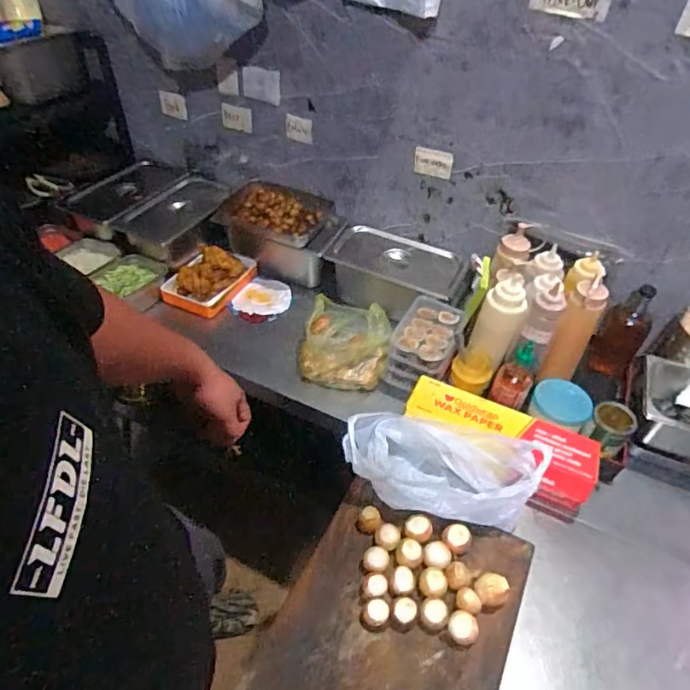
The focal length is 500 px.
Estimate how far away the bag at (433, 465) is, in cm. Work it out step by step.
Edges: (342, 449), (538, 489)
Physical size ≈ 33.6 cm
Size in the image = √((538 - 342)² + (489 - 449)²) = 200 px
Depth = focal length · physical size / size in the image = 500 · 33.6 / 200 = 84.0 cm
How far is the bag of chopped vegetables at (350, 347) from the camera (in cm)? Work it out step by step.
Edges: (351, 306), (335, 389)
Physical size ≈ 18.6 cm
Size in the image = √((351 - 335)² + (389 - 306)²) = 85 px
Depth = focal length · physical size / size in the image = 500 · 18.6 / 85 = 109.4 cm
